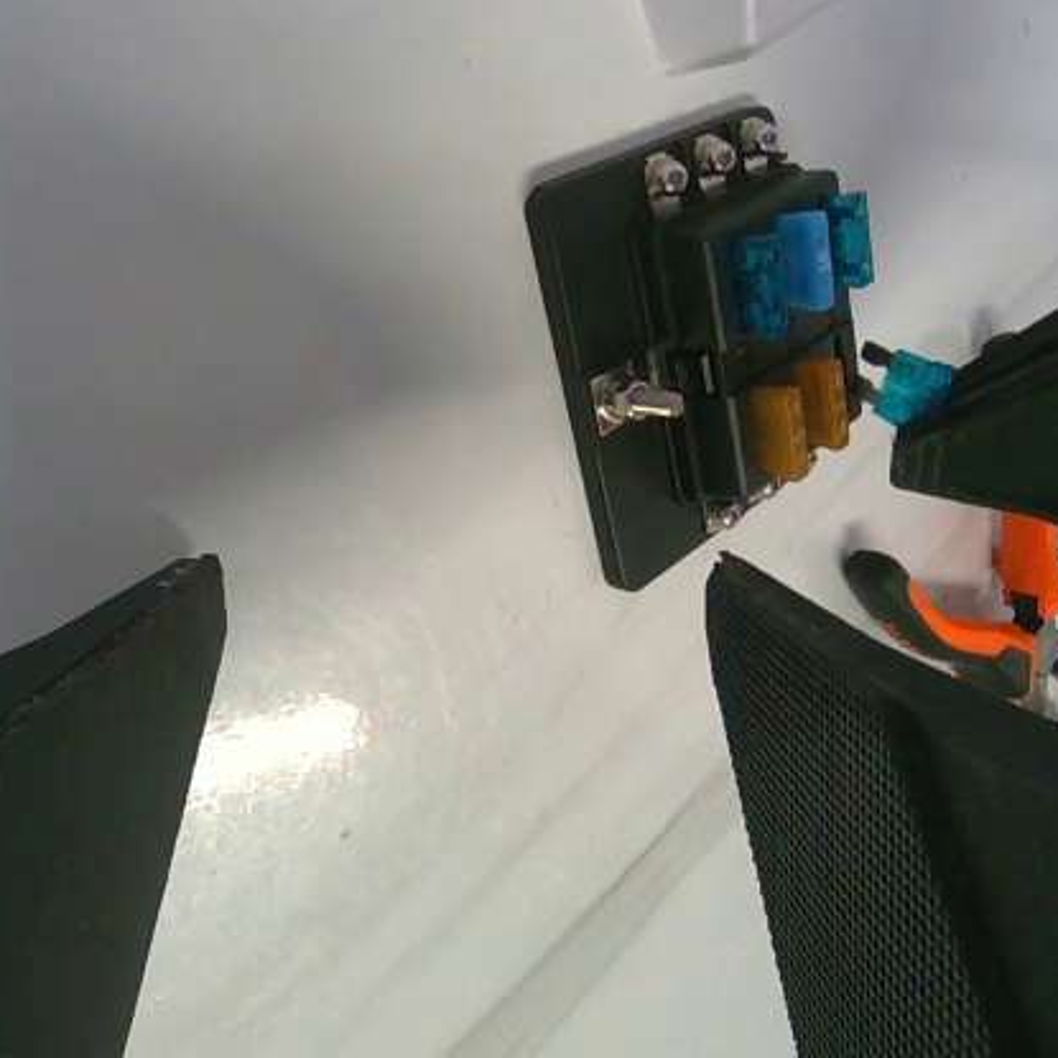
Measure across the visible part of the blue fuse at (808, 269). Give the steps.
True size ≈ 1.9 cm
Edges: (801, 212), (813, 310)
Size in pixels = √((813 - 801)² + (310 - 212)²) = 99 px
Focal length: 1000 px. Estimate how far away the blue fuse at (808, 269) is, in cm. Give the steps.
Depth = focal length × true size / size in pixels = 1000 × 1.9 / 99 = 19.2 cm
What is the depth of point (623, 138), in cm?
19.3
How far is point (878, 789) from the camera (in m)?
0.087
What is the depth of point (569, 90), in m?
0.183
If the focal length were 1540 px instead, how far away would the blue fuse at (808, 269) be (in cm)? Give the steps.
Depth = focal length × true size / size in pixels = 1540 × 1.9 / 99 = 29.6 cm
